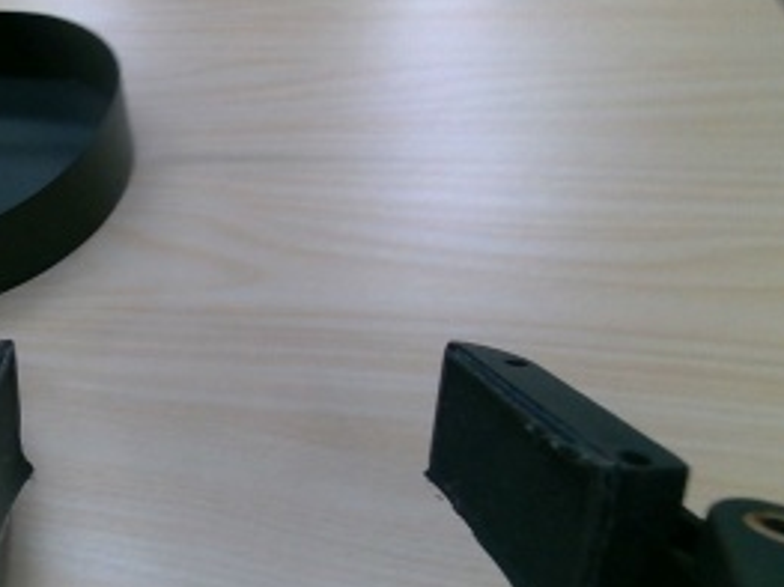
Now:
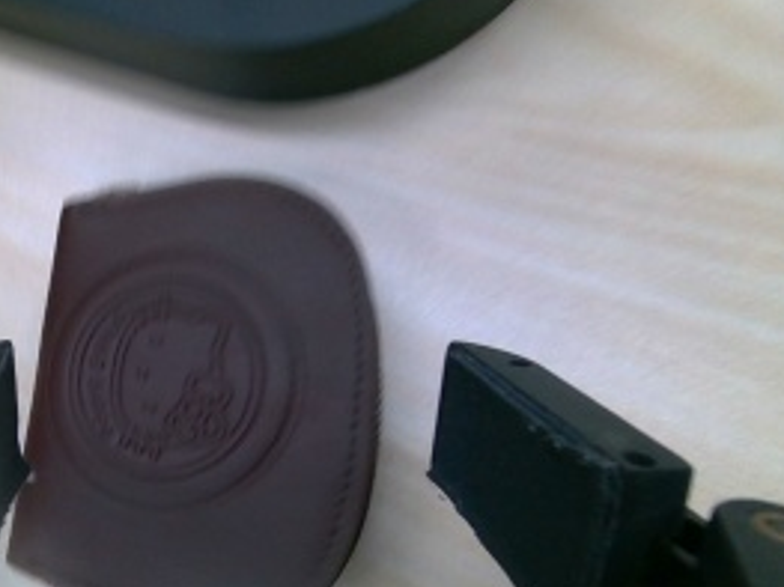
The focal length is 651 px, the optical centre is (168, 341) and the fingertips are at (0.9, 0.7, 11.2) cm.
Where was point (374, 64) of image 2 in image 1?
out of view
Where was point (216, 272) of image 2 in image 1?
out of view
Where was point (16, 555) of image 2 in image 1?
out of view
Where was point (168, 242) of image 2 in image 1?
out of view
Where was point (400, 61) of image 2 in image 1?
[18, 274]
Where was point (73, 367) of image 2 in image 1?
out of view
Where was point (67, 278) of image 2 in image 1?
out of view
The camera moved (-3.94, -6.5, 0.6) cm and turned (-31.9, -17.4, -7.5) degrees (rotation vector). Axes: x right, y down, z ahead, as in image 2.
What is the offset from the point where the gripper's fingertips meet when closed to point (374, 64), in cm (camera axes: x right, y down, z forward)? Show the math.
In image 1: out of view, so can't triangulate
Depth by eye ≈ 16.3 cm
Right of the camera = (x − centre x) × depth ÷ focal length = (374 − 168) × 16.3 ÷ 651 = 5.2 cm
Down from the camera = (y − centre y) × depth ÷ focal length = (64 − 341) × 16.3 ÷ 651 = -6.9 cm
Offset = (right, down, depth) − fingertips = (5.2, -6.9, 16.3) − (0.9, 0.7, 11.2) = (4.3, -7.6, 5.1) cm
Between the fingers? no
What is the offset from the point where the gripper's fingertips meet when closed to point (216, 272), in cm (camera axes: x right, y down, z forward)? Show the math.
In image 1: out of view, so can't triangulate
Depth by eye ≈ 15.4 cm
Right of the camera = (x − centre x) × depth ÷ focal length = (216 − 168) × 15.4 ÷ 651 = 1.1 cm
Down from the camera = (y − centre y) × depth ÷ focal length = (272 − 341) × 15.4 ÷ 651 = -1.6 cm
Offset = (right, down, depth) − fingertips = (1.1, -1.6, 15.4) − (0.9, 0.7, 11.2) = (0.2, -2.3, 4.2) cm
Between the fingers? no
